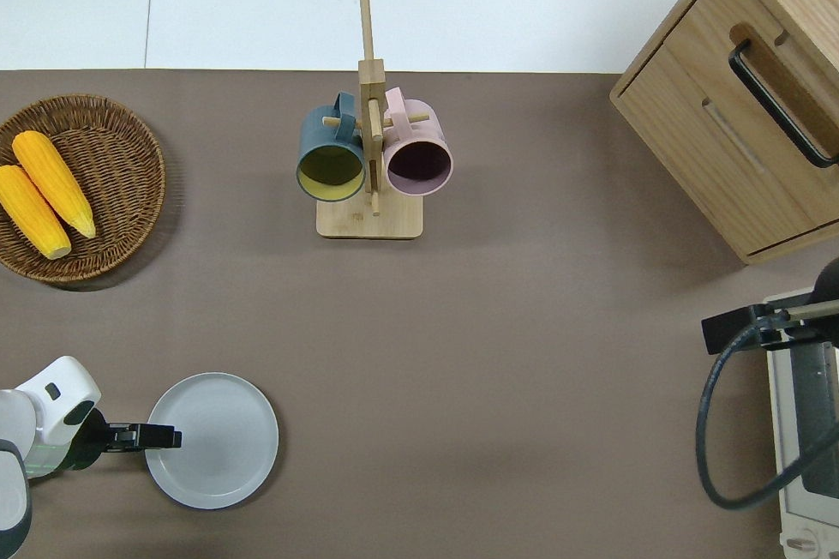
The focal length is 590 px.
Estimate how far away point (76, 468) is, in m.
0.67
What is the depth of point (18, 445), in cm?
57.6
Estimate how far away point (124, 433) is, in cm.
69.8
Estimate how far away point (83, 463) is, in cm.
66.9
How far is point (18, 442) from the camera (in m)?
0.58
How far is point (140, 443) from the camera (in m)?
0.69
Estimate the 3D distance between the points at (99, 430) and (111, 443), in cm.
2.7
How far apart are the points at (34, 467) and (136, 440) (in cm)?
10.9
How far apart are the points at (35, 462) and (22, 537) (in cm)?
9.1
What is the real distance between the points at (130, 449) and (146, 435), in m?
0.04
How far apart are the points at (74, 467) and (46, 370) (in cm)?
11.7
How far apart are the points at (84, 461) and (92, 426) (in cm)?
4.0
